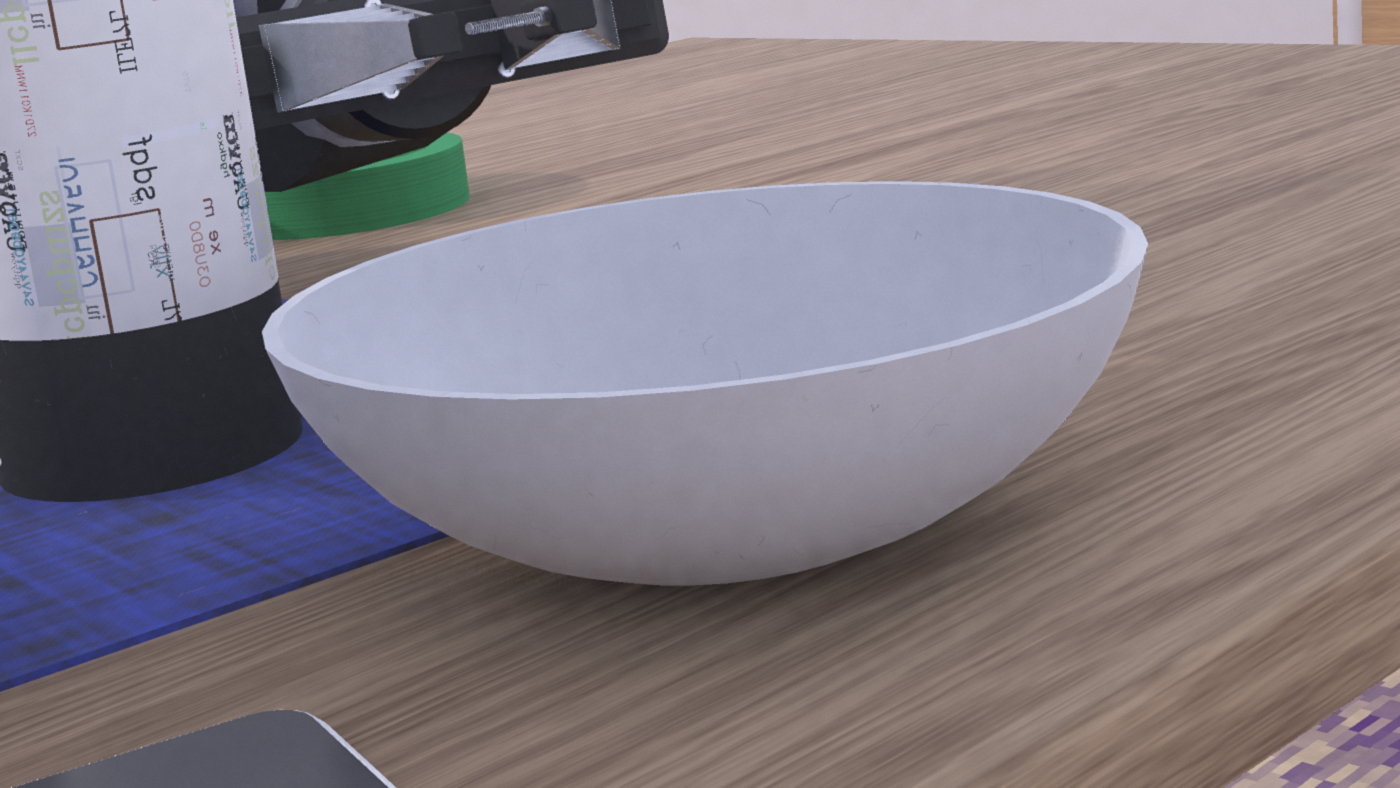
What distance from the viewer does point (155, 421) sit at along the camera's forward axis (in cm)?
49.4

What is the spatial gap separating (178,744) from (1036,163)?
1.715 ft

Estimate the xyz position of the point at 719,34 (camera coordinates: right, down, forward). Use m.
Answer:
(0.032, -0.589, 3.434)

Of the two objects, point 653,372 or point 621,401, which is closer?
point 621,401

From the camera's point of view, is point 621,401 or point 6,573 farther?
point 6,573

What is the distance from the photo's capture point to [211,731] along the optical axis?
344mm

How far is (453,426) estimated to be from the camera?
1.165 feet

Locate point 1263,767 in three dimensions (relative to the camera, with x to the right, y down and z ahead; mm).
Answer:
(578, 383, 2148)

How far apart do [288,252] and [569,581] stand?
39.8 centimetres

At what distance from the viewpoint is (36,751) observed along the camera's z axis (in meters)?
0.365

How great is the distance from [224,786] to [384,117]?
0.320 m

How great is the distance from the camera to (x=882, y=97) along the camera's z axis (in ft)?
3.286

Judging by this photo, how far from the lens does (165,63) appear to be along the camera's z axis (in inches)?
18.92

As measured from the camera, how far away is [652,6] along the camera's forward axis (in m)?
0.605

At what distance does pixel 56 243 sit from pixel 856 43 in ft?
2.602

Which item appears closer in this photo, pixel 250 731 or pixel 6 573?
pixel 250 731

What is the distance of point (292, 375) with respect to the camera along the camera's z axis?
1.263ft
